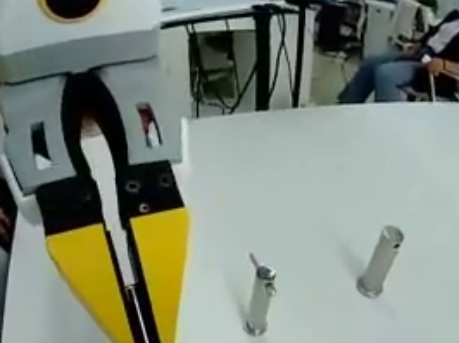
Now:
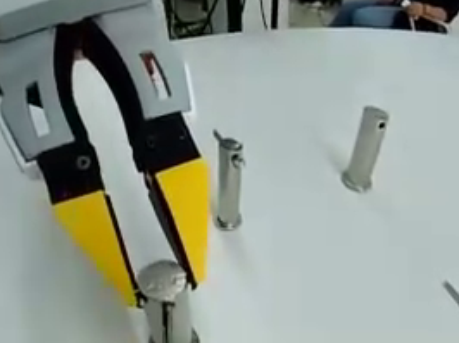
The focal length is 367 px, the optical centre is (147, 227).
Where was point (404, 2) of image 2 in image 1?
[425, 58]
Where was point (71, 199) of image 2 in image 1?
moved
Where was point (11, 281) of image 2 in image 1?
out of view
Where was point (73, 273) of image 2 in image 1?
out of view
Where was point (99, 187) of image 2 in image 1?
moved
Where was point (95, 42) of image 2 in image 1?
moved
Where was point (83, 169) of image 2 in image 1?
moved
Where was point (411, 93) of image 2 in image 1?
[427, 182]
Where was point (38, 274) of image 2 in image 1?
out of view
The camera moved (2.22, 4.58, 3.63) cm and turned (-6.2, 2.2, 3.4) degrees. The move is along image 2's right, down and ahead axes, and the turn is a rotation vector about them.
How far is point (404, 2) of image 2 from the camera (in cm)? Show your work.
Same point in image 1: (425, 58)
Lens distortion: too large to triangulate
Estimated depth ≈ 134.0 cm
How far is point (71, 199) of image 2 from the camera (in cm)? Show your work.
Same point in image 1: it moved, so can't triangulate
Estimated depth ≈ 13.3 cm
